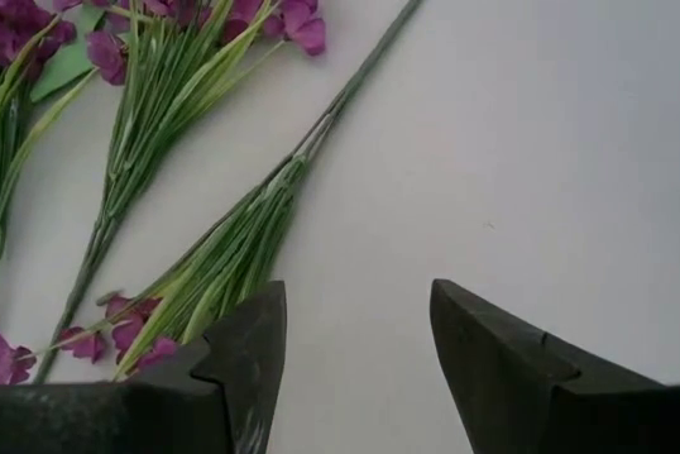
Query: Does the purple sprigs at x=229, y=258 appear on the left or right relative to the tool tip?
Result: Left
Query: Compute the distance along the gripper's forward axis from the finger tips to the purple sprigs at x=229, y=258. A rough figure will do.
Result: 99 mm
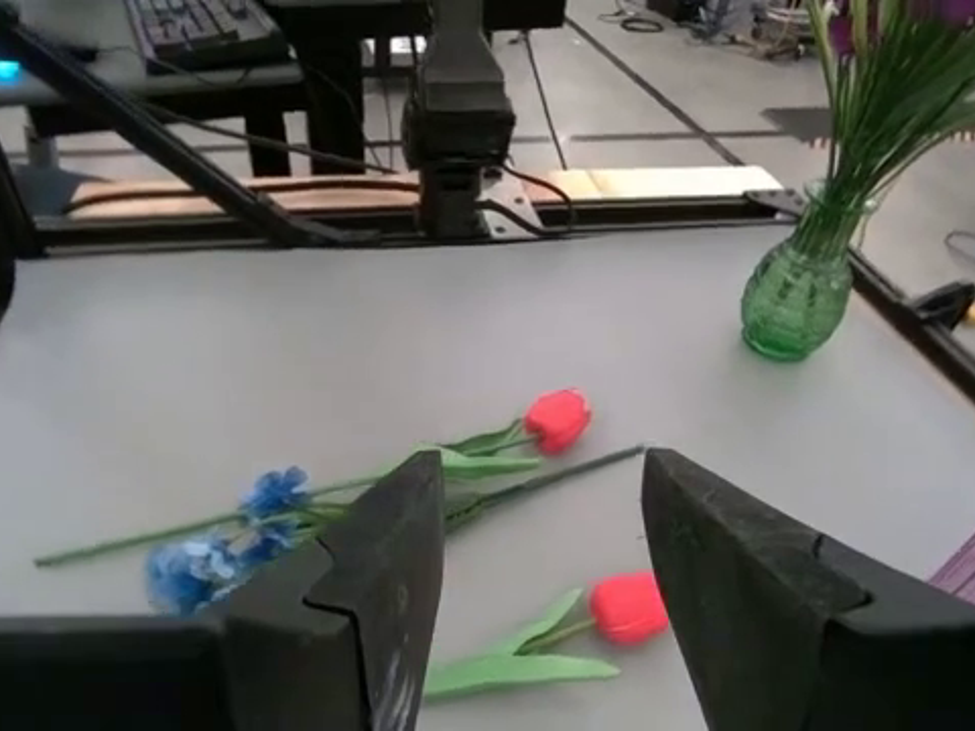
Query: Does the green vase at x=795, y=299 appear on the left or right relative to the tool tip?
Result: Right
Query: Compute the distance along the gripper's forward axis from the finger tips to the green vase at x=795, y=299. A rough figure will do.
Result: 377 mm
